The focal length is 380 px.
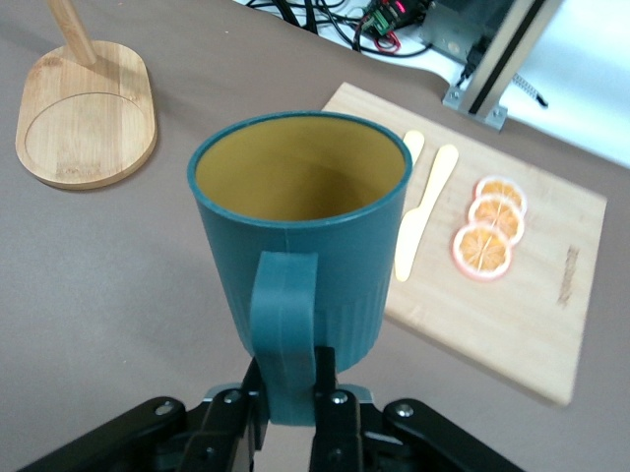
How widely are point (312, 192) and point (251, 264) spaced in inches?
2.98

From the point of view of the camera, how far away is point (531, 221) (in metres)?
0.40

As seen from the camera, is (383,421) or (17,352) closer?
(383,421)

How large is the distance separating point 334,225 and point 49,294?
1.077 feet

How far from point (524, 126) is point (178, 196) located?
42.8cm

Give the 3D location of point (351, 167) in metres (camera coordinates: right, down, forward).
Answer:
(0.015, -0.033, 0.174)

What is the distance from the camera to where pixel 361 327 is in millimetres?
155

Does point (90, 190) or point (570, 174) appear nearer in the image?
point (90, 190)

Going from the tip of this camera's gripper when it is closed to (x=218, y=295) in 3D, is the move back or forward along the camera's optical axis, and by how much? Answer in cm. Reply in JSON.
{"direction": "forward", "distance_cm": 18.0}

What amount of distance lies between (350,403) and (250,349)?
5.8cm

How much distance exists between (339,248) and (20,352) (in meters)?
0.32

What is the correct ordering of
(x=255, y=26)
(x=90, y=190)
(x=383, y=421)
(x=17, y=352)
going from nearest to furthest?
(x=383, y=421) → (x=17, y=352) → (x=90, y=190) → (x=255, y=26)

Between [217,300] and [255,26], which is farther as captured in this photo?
[255,26]

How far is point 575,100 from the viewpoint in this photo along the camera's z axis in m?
0.53

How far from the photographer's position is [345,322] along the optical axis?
5.71 inches

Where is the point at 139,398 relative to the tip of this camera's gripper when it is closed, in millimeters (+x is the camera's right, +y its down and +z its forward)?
(-131, 63, 135)

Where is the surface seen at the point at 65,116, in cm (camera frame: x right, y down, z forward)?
(-27.4, -13.4, 40.9)

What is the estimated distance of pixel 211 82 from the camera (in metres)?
0.47

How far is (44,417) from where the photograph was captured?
287 mm

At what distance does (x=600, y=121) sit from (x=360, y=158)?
0.52 m

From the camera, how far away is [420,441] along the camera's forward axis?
0.10 meters

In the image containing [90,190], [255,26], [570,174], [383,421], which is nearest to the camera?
[383,421]

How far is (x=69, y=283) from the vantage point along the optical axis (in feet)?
1.10

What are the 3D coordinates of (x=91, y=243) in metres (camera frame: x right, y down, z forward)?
(-0.213, 0.003, 0.356)

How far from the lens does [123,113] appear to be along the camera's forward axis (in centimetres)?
41.9

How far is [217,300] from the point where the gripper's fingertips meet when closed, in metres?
0.20

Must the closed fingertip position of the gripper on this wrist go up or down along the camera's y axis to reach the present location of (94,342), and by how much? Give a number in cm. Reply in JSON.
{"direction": "down", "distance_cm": 2.3}
